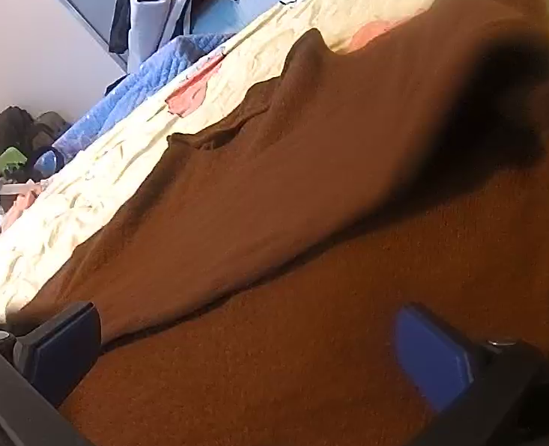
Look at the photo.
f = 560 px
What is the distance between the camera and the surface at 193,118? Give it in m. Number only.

0.524

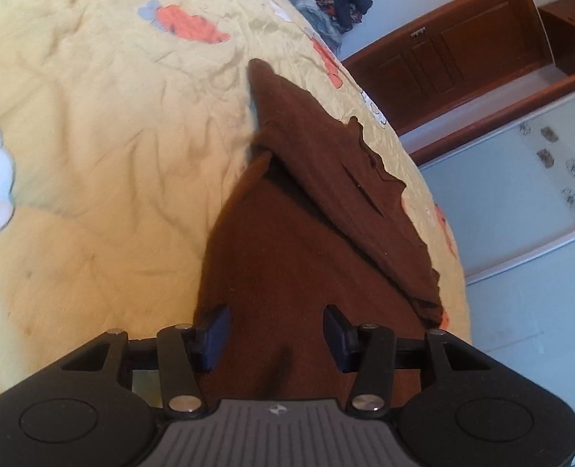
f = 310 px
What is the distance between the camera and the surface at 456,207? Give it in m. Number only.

1.316

